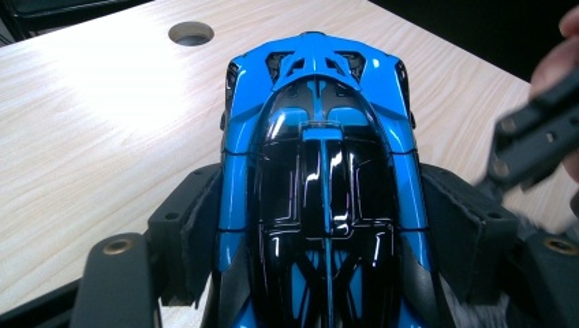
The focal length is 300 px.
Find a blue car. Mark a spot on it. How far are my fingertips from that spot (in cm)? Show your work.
Where the fingertips would meet: pixel (314, 183), depth ≈ 11.4 cm
Blue car: pixel (324, 265), depth ≈ 7.6 cm
Forward = object depth - fingertip depth = 7.6 - 11.4 = -3.8 cm
Right of the fingertips ≈ -0.1 cm
Down from the fingertips ≈ 1.9 cm
Distance = sqrt(forward^2 + right^2 + down^2) = sqrt((-3.8)^2 + (-0.1)^2 + 1.9^2) = 4.2 cm
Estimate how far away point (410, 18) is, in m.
0.461
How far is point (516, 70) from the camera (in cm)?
45.5
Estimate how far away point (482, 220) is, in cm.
6.0
